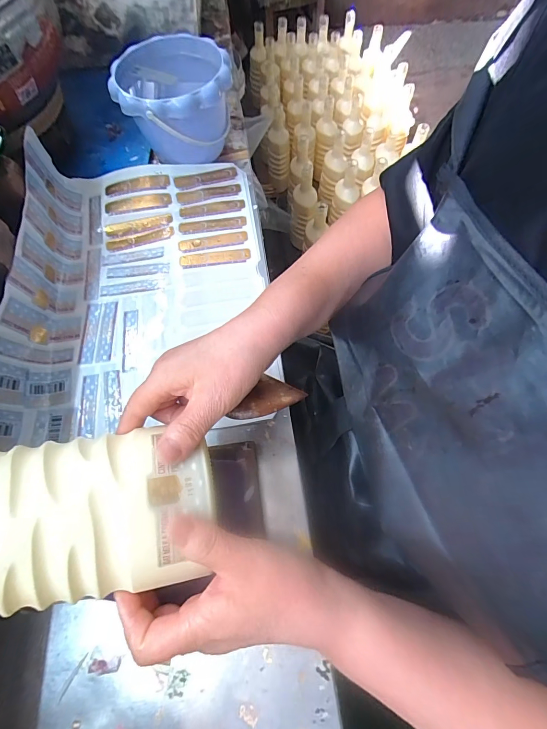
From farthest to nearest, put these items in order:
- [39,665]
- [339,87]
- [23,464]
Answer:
1. [339,87]
2. [39,665]
3. [23,464]

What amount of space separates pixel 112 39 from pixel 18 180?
407 millimetres

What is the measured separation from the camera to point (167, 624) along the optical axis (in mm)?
213

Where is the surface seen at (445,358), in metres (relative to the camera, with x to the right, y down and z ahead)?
(0.098, -0.003, 0.202)

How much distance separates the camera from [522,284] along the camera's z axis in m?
0.172

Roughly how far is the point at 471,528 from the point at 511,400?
74mm

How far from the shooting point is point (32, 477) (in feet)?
0.723

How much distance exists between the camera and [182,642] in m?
0.208

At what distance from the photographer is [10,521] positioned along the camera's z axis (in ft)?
0.653

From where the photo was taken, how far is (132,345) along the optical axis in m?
0.416

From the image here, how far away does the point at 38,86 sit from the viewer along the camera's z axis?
424 millimetres

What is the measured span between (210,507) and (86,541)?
7.5 centimetres

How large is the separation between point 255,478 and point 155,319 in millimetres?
229

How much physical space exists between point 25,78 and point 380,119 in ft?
3.374

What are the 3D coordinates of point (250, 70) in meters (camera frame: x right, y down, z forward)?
(-0.086, -1.091, 1.313)

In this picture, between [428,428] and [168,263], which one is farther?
[168,263]

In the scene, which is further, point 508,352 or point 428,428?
point 428,428

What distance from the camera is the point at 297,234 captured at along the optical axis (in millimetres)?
1073

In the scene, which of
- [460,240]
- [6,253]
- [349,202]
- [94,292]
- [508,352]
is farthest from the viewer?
[349,202]

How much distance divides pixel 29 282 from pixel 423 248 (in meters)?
0.407

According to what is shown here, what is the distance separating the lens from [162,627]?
0.695ft

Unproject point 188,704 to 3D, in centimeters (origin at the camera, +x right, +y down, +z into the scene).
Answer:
(-6.8, 27.5, 28.6)

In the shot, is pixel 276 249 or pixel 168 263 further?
pixel 276 249
